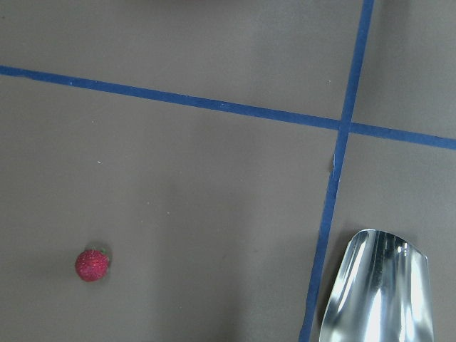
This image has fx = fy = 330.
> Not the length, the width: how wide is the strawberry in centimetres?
3.1
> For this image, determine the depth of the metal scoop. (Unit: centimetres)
31.3
